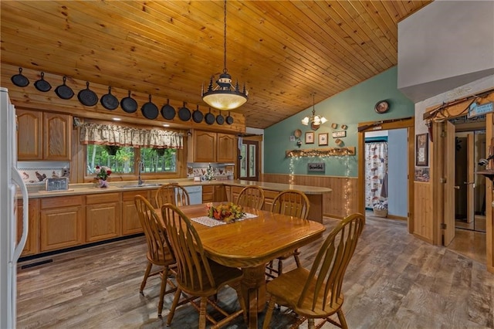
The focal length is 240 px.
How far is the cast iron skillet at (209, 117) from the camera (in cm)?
510.9
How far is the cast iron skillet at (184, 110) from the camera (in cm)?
469.9
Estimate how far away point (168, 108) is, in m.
4.461
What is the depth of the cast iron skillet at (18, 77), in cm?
301.8
